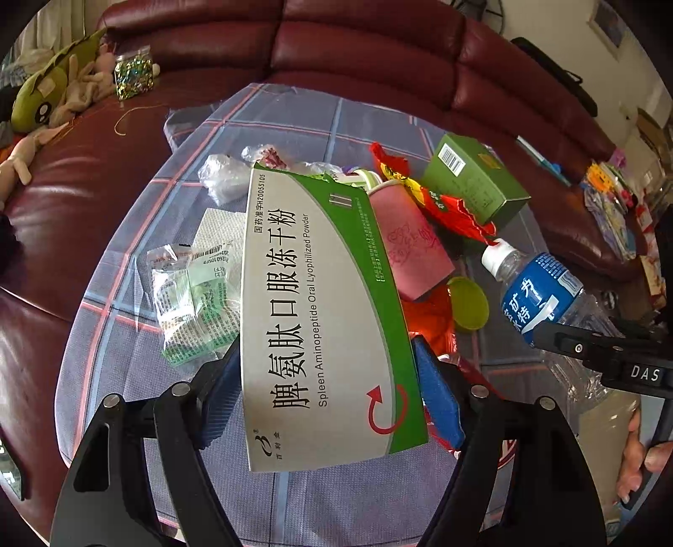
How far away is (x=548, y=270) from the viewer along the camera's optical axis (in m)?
0.132

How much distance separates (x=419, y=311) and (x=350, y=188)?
0.104 meters

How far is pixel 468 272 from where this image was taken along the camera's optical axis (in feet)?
0.837

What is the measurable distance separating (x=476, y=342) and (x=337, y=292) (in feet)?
0.603

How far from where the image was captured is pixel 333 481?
0.138 meters

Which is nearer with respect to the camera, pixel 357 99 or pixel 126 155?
pixel 126 155

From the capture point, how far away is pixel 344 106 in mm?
419

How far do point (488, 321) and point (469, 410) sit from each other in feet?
0.665

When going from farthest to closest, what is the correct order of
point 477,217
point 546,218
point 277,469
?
point 546,218
point 477,217
point 277,469

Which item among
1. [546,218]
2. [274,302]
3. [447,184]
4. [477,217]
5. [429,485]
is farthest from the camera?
[546,218]

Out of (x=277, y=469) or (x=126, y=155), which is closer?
(x=277, y=469)

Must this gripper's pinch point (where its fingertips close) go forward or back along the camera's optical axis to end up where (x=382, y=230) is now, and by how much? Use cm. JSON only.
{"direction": "forward", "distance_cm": 5.3}

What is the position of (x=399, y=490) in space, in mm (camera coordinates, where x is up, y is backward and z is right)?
(-163, -137, 53)

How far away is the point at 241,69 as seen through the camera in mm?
650

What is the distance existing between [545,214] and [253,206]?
0.817 meters

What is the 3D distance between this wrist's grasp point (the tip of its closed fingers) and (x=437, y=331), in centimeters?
9.7

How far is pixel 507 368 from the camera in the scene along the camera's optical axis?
0.666 ft

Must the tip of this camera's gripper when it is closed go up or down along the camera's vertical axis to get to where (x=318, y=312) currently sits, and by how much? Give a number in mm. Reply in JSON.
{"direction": "up", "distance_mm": 19}

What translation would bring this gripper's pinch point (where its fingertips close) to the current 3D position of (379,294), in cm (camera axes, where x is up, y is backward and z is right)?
(2.5, 1.7, 2.3)

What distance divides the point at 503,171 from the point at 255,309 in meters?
0.262

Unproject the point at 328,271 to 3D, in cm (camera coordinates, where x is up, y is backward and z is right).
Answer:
(0.1, -11.1, 0.0)

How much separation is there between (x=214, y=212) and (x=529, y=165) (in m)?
1.006

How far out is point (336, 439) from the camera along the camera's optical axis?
0.079 metres

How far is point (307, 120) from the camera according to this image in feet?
1.184

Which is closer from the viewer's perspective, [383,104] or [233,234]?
[233,234]

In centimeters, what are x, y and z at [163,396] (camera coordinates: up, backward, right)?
(-4.0, -6.4, -5.3)

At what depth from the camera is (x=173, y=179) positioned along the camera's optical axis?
0.819 ft
